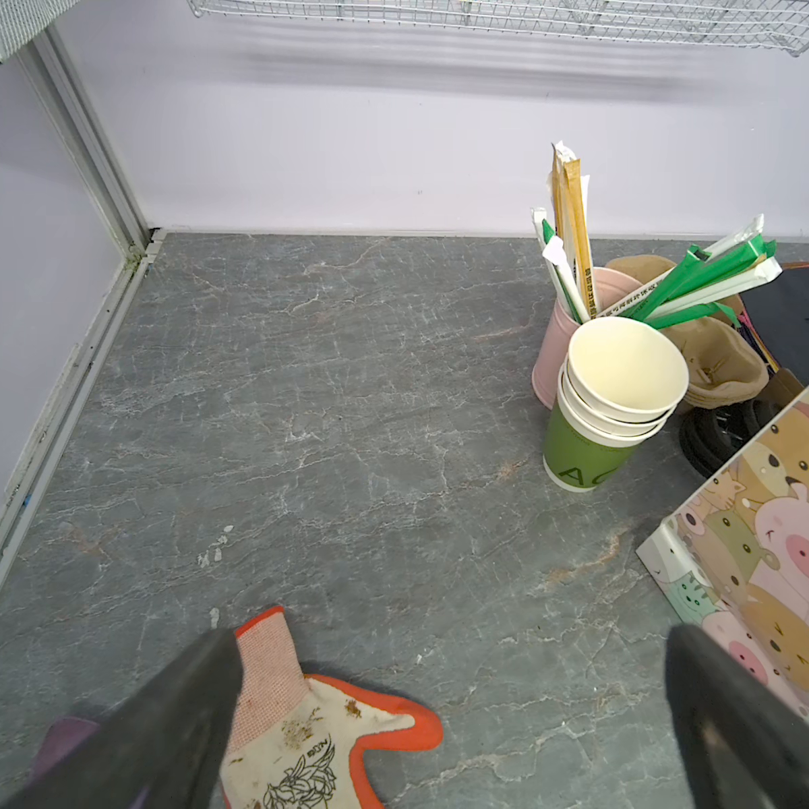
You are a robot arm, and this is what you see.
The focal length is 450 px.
<question>how far do the fingers have to go forward to get to the glove
Answer in cm. Return JSON.</question>
<answer>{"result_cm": 11.5}</answer>
<question>Need to know: does aligning with the glove require a leftward move of the jaws? Return JSON.</question>
<answer>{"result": true}</answer>
